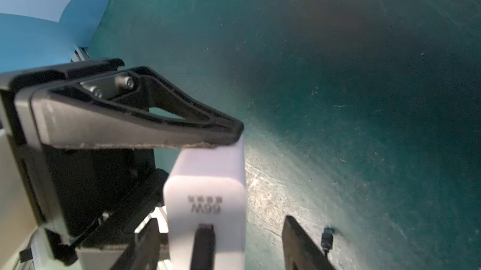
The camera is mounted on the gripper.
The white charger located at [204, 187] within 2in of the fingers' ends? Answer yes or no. Yes.
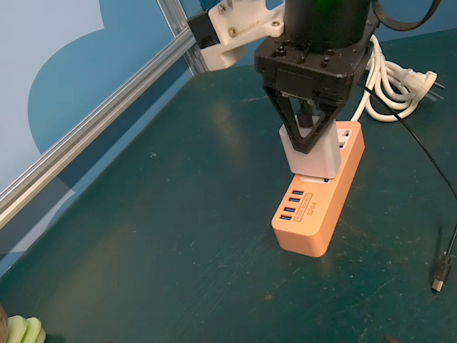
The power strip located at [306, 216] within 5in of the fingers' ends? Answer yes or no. No.
